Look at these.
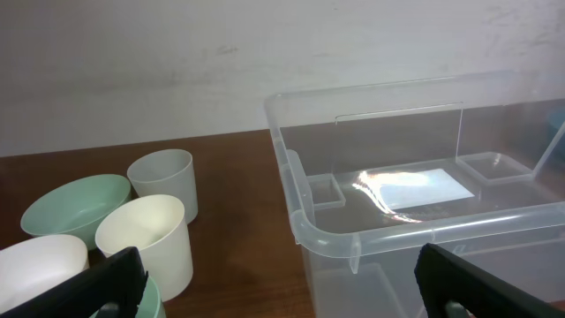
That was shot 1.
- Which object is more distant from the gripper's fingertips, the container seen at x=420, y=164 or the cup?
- The container
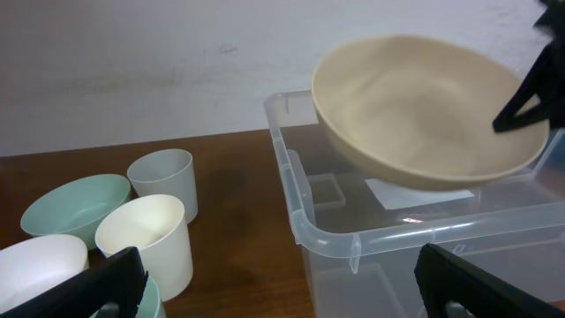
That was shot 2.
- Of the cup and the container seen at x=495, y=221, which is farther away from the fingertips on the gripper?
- The cup
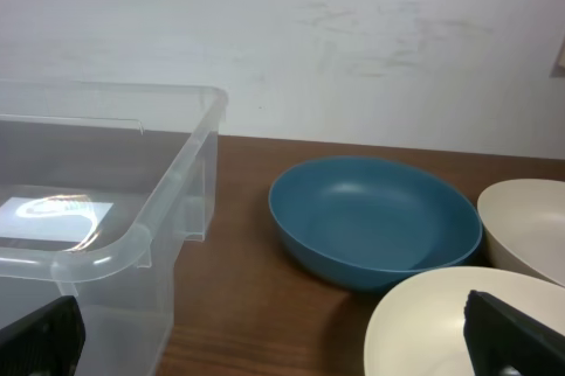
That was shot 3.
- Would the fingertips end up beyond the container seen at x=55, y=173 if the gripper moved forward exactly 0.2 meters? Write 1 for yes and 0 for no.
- 0
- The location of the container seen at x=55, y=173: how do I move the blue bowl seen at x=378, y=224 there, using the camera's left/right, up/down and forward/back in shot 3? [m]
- Left 0.377 meters, up 0.057 meters and forward 0.040 meters
